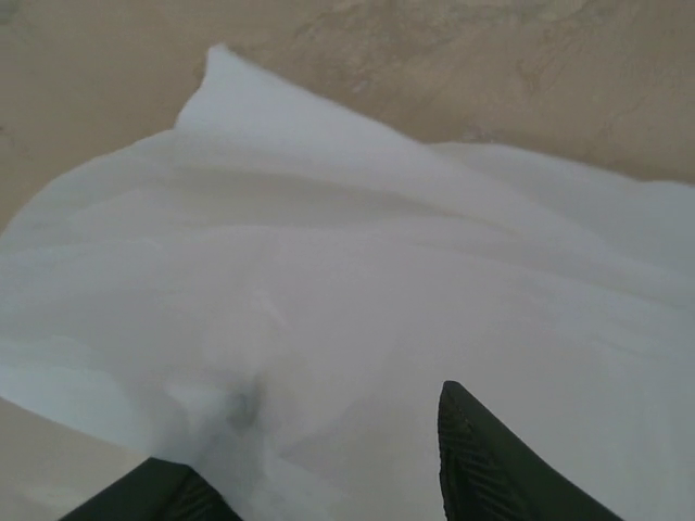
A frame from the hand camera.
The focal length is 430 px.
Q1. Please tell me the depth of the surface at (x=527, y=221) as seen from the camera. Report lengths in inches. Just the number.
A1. 10.4

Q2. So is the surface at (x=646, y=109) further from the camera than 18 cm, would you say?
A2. yep

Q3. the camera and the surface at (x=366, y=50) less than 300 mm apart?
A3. nope

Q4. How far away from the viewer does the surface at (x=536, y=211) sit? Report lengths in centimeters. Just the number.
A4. 26.7

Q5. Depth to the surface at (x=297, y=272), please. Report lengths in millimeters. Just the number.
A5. 276

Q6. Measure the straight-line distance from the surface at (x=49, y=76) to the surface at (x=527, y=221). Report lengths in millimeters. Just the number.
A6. 528

